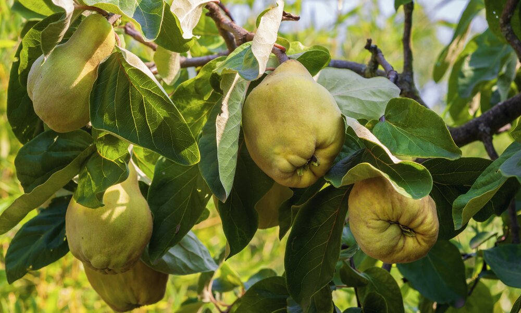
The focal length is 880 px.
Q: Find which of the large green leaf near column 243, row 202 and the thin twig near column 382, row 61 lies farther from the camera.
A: The thin twig
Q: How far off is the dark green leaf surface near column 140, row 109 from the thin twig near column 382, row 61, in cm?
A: 31.0 cm
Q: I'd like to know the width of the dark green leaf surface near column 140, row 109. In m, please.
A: 0.051 m
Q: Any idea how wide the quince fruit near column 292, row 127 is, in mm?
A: 73 mm
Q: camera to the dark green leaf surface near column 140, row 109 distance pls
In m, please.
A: 0.687 m
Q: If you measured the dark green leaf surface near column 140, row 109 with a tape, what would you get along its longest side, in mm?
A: 104 mm
